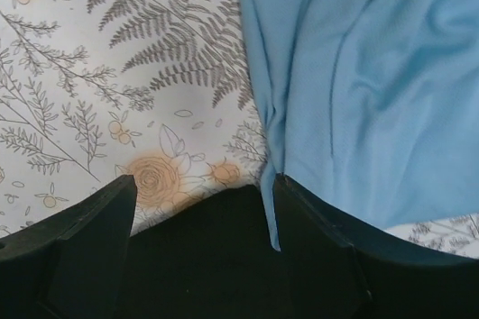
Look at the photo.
Which direction of camera yaw, left or right, would take the light blue cloth at [370, 10] farther from the middle of the image?
A) right B) left
B)
Does dragging the light blue cloth at [370, 10] leftward take it away from the middle of the image?
A) no B) yes
A)
